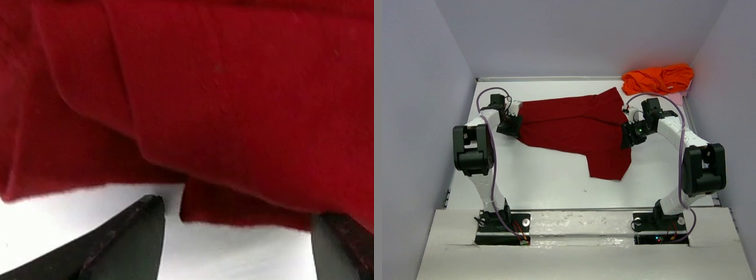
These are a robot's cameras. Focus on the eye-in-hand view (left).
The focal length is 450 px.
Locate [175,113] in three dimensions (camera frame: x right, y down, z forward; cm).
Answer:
(-0.3, -0.7, 11.6)

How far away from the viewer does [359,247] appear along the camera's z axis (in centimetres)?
9.1

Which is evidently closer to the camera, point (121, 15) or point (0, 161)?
point (121, 15)

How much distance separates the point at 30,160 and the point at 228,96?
5.6cm

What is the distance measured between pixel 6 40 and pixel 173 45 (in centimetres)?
4.2

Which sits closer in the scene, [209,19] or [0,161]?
[209,19]

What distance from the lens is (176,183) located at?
140 millimetres

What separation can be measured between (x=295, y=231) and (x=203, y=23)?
0.082m

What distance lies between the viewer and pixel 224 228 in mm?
155

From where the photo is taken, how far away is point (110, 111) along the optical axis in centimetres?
11.7

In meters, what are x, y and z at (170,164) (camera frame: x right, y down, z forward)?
(-0.004, 0.006, 0.120)

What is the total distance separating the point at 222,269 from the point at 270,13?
0.310ft

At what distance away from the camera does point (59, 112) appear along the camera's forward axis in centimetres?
12.3

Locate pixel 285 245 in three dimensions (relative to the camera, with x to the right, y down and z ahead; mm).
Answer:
(35, 38, 156)

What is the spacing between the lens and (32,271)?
90 mm

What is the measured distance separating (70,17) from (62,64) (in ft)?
0.037

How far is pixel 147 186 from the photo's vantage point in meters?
0.152

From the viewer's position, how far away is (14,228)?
16.4 cm

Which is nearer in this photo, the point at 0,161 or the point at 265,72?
the point at 265,72

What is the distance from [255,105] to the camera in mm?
116

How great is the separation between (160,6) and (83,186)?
0.184 feet
